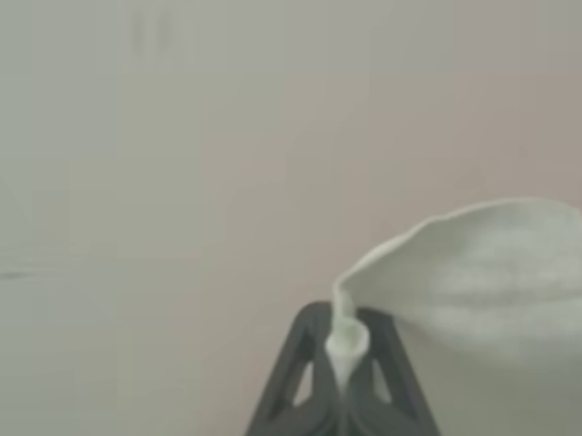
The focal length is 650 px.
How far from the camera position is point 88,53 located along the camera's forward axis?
334 mm

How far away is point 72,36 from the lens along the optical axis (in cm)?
33.1

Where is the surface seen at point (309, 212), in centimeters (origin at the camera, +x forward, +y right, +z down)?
(36.4, 1.1, -0.3)

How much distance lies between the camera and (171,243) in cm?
36.0

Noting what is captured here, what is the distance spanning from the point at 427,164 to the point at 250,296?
0.413 feet

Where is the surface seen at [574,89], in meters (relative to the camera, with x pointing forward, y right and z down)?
(0.367, 0.165, -0.075)

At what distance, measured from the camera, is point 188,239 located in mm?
360

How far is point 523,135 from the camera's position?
0.369 m

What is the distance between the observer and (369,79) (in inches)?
13.84

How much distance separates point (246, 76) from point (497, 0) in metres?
0.142

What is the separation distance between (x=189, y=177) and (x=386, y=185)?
0.354ft

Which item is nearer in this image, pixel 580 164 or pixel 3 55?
pixel 3 55

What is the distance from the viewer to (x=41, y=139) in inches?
13.40

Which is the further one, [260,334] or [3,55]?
[260,334]

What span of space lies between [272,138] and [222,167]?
0.031 meters

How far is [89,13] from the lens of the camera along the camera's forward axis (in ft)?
1.081

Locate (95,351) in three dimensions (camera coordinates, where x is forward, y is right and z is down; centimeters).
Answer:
(36.9, -10.8, 7.5)

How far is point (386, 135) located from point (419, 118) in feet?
0.068

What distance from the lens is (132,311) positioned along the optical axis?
1.201 ft

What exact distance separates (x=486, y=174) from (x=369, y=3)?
0.116 meters
